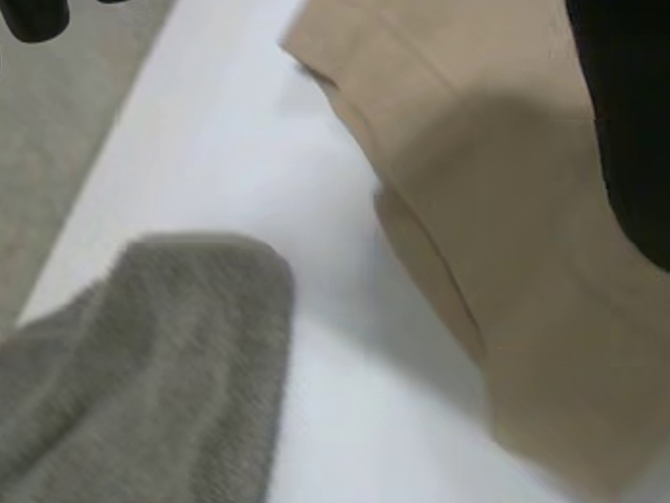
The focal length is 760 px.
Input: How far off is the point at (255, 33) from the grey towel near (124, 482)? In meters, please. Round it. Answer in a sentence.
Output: The real-world distance between the grey towel near (124, 482) and the point at (255, 33) is approximately 0.26 meters.
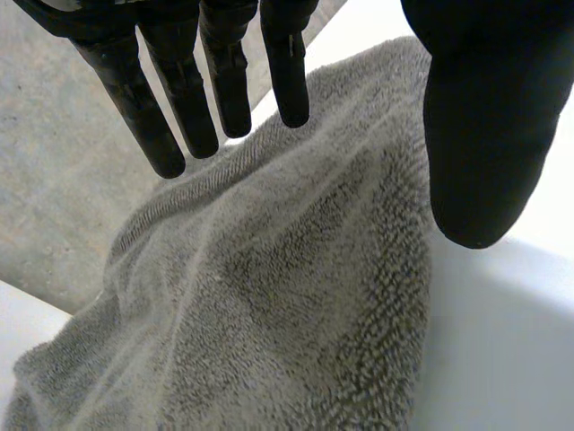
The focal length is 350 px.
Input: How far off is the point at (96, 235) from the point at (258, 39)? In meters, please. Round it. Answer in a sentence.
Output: The real-world distance between the point at (258, 39) and the point at (96, 235) is approximately 0.35 meters.
